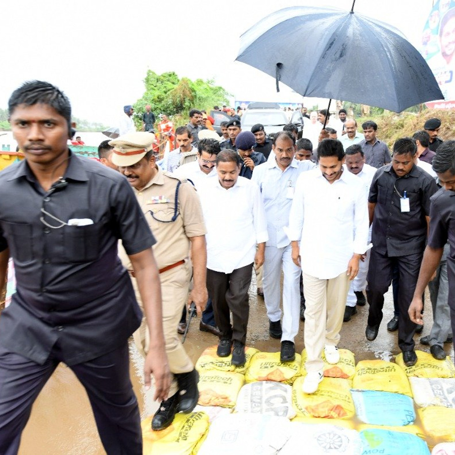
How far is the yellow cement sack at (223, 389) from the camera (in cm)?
349.2
